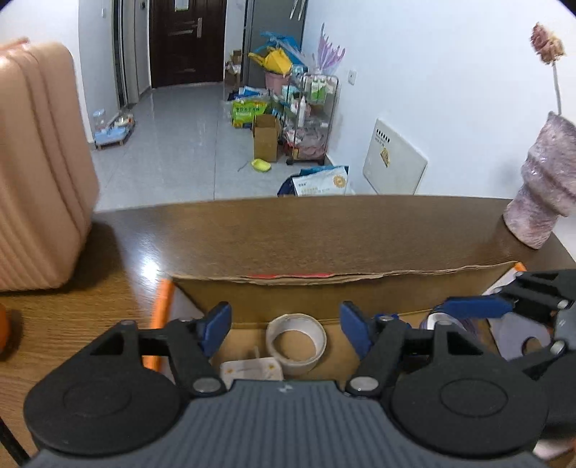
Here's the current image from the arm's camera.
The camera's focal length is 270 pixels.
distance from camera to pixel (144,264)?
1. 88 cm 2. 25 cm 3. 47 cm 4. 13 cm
2
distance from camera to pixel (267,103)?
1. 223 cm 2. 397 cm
1
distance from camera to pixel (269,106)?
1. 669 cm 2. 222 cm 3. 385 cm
2
